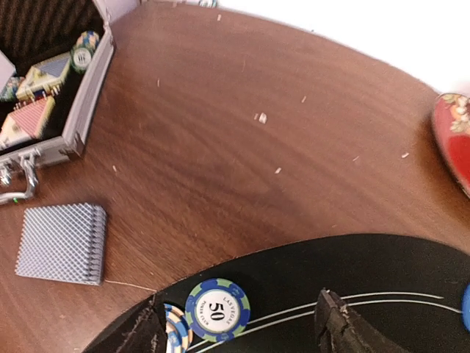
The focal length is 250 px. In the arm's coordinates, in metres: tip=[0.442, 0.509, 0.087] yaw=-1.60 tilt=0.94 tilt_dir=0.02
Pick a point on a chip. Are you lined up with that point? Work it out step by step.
Chip: pixel (217, 310)
Where the gripper would land if lowered vertically: (248, 307)
Gap right in the picture ≈ -0.019 m
Gap up in the picture ≈ -0.003 m
Picture right, in the arm's axes = (cos(yaw), sin(yaw)) = (cos(-1.60), sin(-1.60)) = (-0.029, -1.000)
Picture up, in the arm's axes = (-sin(yaw), cos(yaw)) = (1.000, -0.029)
Move = gap right * picture right + gap up * picture up = -0.019 * (-0.029, -1.000) + (-0.003) * (1.000, -0.029) = (-0.002, 0.019) m
New position = tip + move = (0.442, 0.509) + (-0.002, 0.019) = (0.440, 0.528) m
Distance to move = sqrt((-0.002)^2 + 0.019^2) = 0.019 m
Lined up (within 0.02 m)? 0.019 < 0.02, so yes
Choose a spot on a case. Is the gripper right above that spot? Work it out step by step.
Case: pixel (57, 25)
Where the gripper would land if lowered vertically: (248, 307)
Gap right in the picture ≈ -0.271 m
Gap up in the picture ≈ 0.325 m
Picture right, in the arm's axes = (cos(yaw), sin(yaw)) = (cos(-1.60), sin(-1.60)) = (-0.029, -1.000)
Picture up, in the arm's axes = (-sin(yaw), cos(yaw)) = (1.000, -0.029)
Move = gap right * picture right + gap up * picture up = -0.271 * (-0.029, -1.000) + 0.325 * (1.000, -0.029) = (0.333, 0.262) m
New position = tip + move = (0.442, 0.509) + (0.333, 0.262) = (0.775, 0.771) m
Distance to move = sqrt(0.333^2 + 0.262^2) = 0.424 m
Lined up (within 0.02 m)? 0.424 >= 0.02, so no
